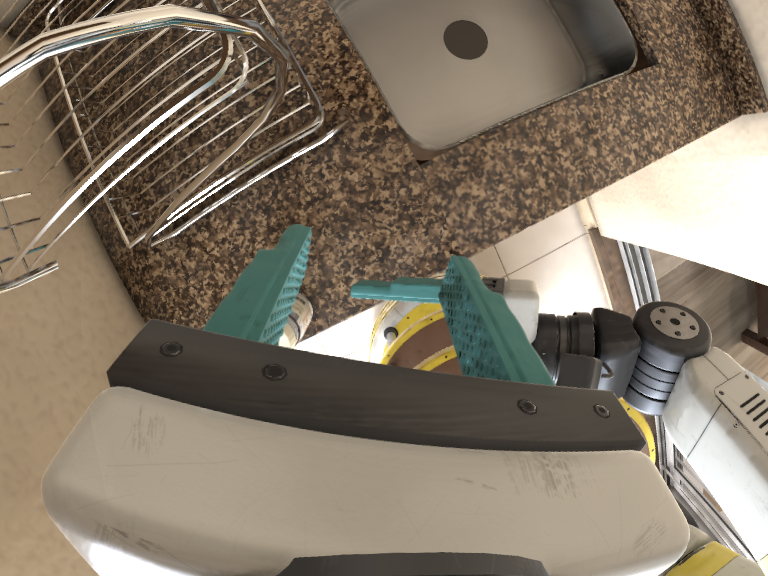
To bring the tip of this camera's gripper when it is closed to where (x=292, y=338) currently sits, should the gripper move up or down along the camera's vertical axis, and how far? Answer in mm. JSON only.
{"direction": "down", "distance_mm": 56}

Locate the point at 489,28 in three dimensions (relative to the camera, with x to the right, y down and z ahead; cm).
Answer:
(16.4, -40.2, 49.0)

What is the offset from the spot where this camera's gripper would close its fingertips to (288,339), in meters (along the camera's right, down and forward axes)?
(-0.079, 0.056, 0.138)

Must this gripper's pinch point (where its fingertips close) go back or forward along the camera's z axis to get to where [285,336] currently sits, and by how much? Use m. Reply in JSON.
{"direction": "forward", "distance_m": 0.137}

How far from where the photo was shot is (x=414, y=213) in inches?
15.75

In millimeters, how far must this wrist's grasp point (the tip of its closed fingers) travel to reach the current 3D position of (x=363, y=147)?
239

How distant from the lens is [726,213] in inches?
23.24

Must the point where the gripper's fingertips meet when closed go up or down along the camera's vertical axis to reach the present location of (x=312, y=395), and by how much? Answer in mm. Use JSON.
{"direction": "down", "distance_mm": 31}

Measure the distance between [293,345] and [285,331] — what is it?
1.9 cm

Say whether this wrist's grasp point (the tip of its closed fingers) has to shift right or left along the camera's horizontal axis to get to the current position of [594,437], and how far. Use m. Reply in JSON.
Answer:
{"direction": "right", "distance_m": 0.046}

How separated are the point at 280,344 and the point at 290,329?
0.018 m

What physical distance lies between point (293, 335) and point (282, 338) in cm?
1.5

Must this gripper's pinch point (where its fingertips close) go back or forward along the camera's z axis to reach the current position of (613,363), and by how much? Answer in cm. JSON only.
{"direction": "forward", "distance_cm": 6.1}

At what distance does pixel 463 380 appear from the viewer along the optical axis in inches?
3.05

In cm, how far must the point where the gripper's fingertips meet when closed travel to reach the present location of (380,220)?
22.4

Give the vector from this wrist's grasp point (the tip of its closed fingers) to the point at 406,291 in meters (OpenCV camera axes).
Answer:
(0.021, 0.015, 0.127)

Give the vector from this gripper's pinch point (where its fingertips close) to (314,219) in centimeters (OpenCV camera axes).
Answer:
(-7.0, -6.1, 21.5)

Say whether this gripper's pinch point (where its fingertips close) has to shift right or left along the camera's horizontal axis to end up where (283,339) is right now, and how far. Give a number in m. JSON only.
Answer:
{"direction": "left", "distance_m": 0.083}

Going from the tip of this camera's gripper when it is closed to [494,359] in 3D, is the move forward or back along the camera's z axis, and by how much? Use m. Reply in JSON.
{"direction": "back", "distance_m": 0.073}

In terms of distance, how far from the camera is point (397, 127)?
377 millimetres
